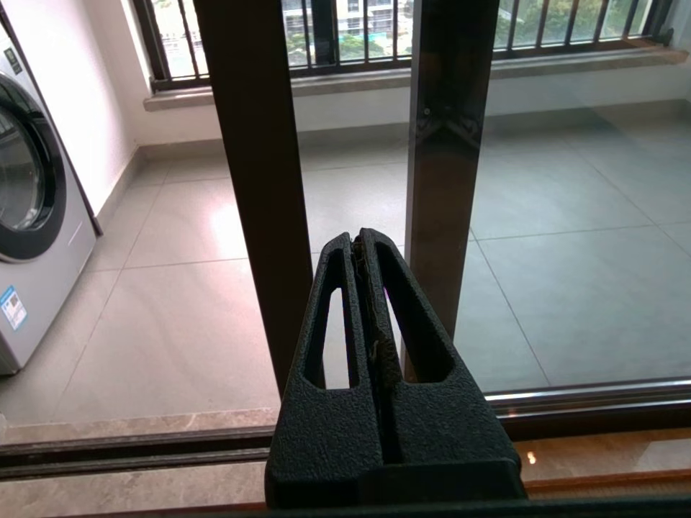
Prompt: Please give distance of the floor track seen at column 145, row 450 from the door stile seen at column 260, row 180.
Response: 73.3 centimeters

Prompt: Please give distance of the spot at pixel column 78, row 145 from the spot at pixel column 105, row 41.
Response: 51.3 centimeters

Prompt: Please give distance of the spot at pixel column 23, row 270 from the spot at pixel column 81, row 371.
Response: 29.8 centimeters

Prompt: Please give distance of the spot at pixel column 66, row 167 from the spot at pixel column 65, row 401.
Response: 67.6 centimeters

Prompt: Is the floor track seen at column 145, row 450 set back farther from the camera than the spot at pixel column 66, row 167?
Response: No

